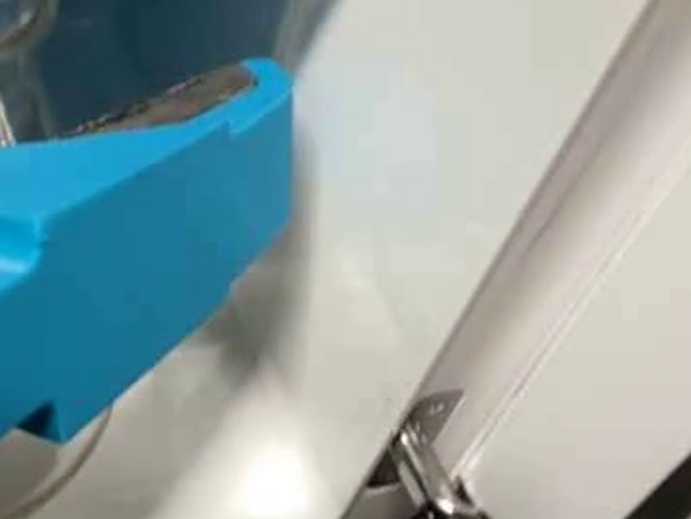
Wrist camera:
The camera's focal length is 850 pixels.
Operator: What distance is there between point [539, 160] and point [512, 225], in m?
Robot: 0.012 metres
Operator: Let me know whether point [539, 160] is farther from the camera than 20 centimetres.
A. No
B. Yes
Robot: A.
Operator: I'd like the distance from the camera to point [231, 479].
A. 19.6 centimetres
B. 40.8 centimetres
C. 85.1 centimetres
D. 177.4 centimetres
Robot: A.
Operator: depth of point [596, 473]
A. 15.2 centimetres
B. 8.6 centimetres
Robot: A.
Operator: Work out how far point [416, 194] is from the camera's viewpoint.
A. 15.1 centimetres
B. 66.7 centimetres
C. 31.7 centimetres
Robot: A.
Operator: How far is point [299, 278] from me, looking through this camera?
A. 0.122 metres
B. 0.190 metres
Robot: B.
